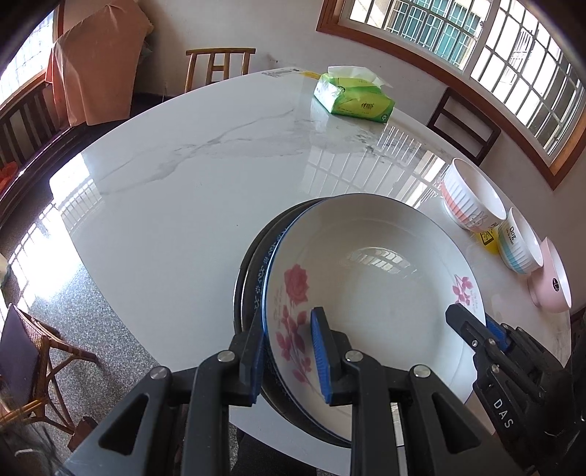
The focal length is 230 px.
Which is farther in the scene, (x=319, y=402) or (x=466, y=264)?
(x=466, y=264)

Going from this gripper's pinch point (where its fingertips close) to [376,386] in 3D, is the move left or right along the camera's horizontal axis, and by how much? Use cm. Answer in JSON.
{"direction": "right", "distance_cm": 2.8}

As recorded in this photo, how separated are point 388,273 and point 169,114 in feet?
1.230

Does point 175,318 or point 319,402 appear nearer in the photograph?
point 319,402

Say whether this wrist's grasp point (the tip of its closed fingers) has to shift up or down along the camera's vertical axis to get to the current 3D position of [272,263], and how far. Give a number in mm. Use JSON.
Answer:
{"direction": "up", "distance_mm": 30}

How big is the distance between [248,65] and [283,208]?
48.45 inches

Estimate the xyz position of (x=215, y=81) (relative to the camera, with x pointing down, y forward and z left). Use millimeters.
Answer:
(-993, 964, 427)

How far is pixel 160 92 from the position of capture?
135.9 cm

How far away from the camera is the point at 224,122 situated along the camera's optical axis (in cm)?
27.0

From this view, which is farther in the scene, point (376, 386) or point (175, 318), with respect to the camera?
point (175, 318)

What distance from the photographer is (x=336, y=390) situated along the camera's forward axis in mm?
64

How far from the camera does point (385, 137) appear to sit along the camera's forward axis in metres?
0.331

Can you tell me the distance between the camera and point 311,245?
0.461 feet

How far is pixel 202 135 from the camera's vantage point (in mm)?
247

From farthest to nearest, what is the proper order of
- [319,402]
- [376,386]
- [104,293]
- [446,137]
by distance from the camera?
1. [446,137]
2. [104,293]
3. [319,402]
4. [376,386]

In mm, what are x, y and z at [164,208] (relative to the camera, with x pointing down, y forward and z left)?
(-42, 182, 116)

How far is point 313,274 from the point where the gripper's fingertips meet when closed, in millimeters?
28

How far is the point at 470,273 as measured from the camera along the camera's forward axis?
13.9cm

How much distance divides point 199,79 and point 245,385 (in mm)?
1598

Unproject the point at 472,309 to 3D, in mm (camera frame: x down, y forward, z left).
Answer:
(44, 131, -146)

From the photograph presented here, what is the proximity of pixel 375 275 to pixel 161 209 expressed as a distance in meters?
0.194

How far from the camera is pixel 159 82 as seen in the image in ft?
4.146

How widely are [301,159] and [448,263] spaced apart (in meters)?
0.192

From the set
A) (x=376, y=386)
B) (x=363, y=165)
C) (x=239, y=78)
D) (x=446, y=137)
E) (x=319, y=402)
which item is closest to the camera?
(x=376, y=386)

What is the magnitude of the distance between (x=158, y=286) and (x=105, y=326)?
0.895 meters

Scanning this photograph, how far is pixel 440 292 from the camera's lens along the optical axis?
0.500ft

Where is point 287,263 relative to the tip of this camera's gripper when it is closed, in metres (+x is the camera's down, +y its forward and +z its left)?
(-0.029, -0.004, 0.001)
